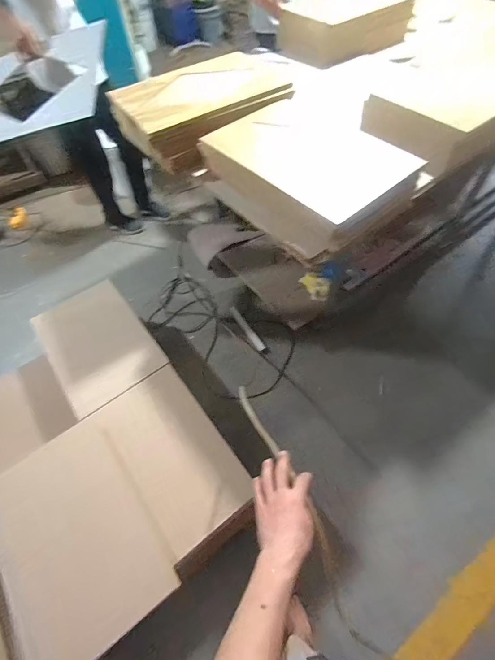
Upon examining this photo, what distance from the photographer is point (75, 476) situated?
102.2 centimetres

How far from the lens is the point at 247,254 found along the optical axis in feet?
6.047

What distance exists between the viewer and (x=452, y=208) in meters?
2.005

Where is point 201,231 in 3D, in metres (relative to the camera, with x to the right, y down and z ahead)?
(-0.298, -0.632, 2.118)

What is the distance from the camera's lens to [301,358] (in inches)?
66.36

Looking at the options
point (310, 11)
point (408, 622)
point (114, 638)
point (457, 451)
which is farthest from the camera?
point (310, 11)

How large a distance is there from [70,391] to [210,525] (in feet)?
2.320

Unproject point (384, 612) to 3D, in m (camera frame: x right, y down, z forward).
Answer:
(0.482, 0.996, 1.163)

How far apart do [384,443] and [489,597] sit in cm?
62.7

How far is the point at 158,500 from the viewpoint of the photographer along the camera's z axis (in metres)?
1.047

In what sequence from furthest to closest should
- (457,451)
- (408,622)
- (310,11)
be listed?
(310,11)
(457,451)
(408,622)

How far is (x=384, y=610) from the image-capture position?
45.88 inches

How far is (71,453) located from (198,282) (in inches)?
44.90

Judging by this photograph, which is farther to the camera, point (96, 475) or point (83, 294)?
point (83, 294)

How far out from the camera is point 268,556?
44.9 cm

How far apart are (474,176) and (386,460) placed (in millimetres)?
1662

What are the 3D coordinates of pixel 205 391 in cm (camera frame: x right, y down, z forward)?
(-21.0, 30.9, 165.1)

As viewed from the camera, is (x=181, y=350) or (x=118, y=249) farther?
(x=118, y=249)

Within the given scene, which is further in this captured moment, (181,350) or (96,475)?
(181,350)

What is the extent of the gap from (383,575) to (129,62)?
300.0 cm

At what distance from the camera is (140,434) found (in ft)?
3.651

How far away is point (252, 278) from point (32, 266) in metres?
1.411

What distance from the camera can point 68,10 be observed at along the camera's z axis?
1300mm
